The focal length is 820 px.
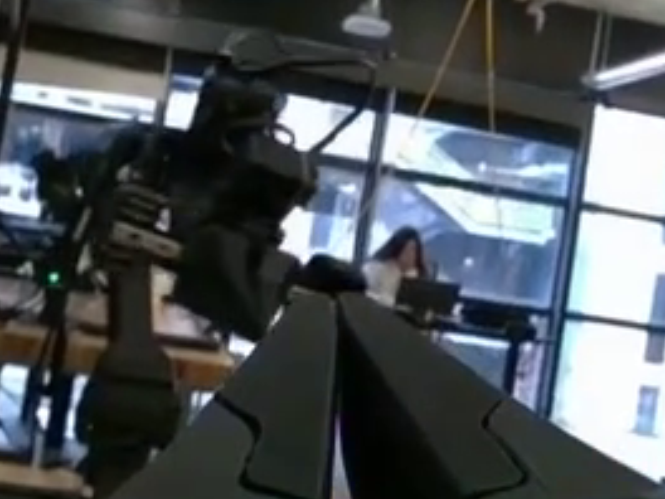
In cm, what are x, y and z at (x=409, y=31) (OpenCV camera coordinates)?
(42.8, -123.8, 463.4)

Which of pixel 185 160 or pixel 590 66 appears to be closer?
pixel 185 160

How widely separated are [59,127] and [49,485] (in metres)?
3.465

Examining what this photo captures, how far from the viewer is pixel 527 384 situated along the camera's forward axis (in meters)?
4.908

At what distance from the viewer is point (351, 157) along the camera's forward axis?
4701 millimetres

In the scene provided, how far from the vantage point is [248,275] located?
0.496 metres

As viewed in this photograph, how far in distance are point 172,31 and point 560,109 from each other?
2.276 m

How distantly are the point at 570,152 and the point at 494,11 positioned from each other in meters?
0.938

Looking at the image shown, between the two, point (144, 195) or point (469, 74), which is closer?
point (144, 195)

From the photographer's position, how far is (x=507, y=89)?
478.8 centimetres

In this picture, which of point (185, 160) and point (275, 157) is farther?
point (185, 160)

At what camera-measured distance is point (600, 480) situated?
0.064 m

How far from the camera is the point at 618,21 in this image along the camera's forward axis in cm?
491.6

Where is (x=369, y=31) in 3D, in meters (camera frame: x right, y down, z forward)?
(0.185, -1.144, 4.270)

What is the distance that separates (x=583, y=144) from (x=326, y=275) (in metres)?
4.660

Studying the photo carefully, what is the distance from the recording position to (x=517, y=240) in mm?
4894

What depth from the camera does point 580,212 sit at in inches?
194.24

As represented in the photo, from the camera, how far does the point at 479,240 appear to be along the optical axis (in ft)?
15.975

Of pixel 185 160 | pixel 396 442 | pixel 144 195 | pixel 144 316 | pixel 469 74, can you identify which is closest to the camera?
pixel 396 442

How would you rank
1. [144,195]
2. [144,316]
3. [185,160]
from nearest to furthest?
[144,195]
[185,160]
[144,316]

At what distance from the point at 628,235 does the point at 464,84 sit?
132.7 centimetres

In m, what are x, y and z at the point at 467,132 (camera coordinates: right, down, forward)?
(0.772, -0.686, 4.816)

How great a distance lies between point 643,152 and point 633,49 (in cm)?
61.3
